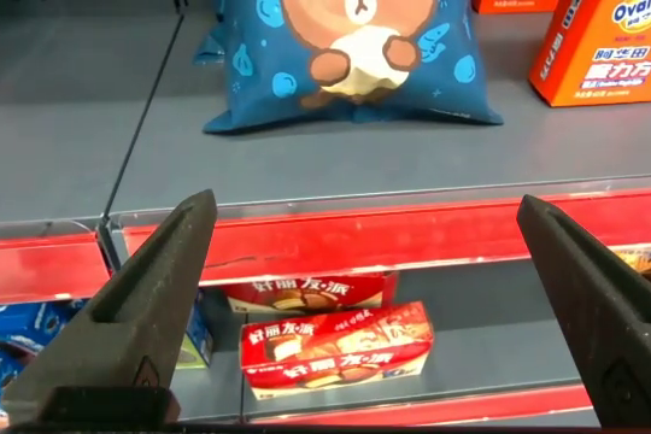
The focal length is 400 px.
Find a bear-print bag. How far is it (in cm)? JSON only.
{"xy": [361, 60], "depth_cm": 22.1}
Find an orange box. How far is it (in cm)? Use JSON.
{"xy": [631, 50], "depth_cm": 24.9}
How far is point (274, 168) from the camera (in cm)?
24.0
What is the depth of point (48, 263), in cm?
22.0
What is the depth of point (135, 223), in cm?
22.4
